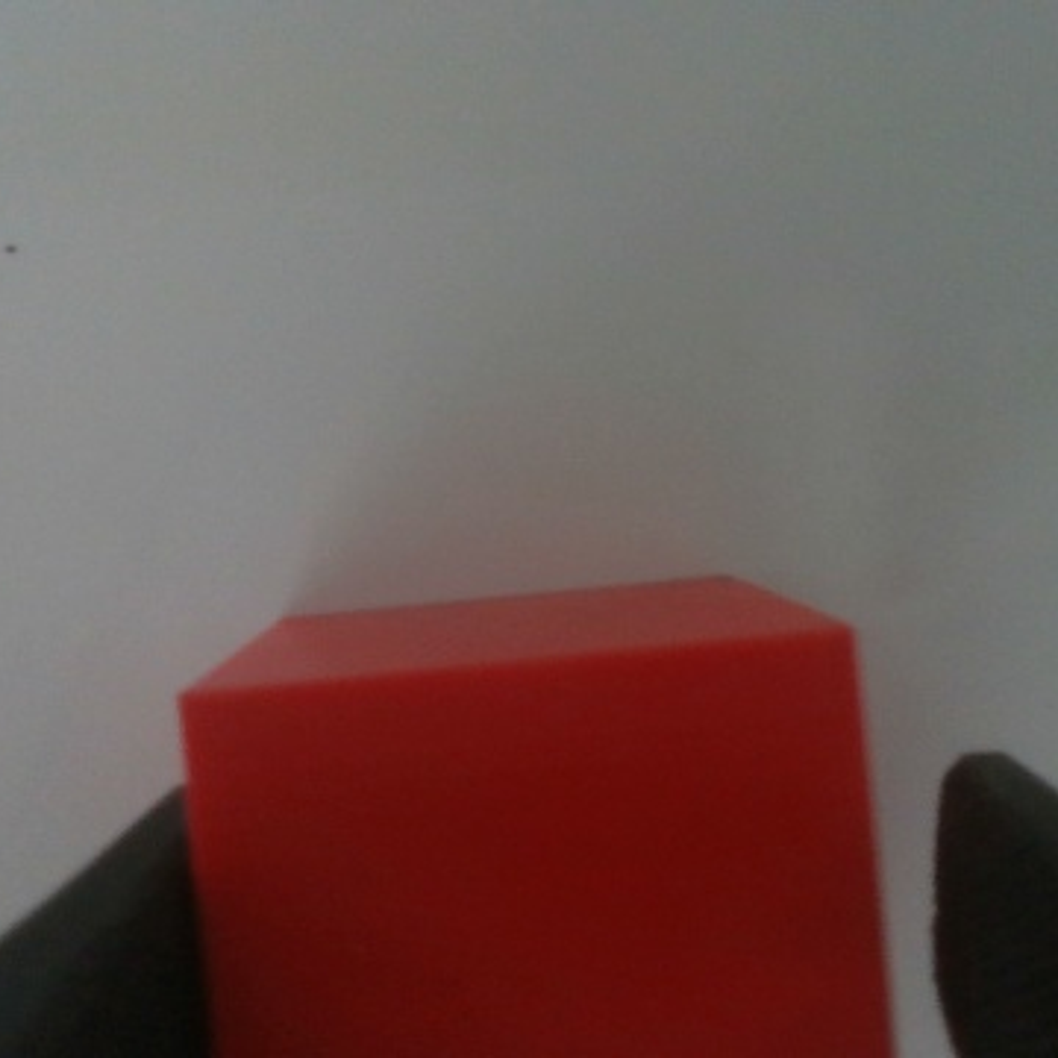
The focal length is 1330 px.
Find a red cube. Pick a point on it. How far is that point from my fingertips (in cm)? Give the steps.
Where the fingertips would meet: pixel (620, 855), depth: about 11.9 cm
Red cube: pixel (536, 856), depth: about 10.3 cm
Forward = object depth - fingertip depth = 10.3 - 11.9 = -1.6 cm
Right of the fingertips: about -0.7 cm
Down from the fingertips: about -0.4 cm
Straight-line distance = sqrt(forward^2 + right^2 + down^2) = sqrt((-1.6)^2 + (-0.7)^2 + (-0.4)^2) = 1.8 cm
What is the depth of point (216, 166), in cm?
15.7
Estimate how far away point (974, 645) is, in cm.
16.1
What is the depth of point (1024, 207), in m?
0.161
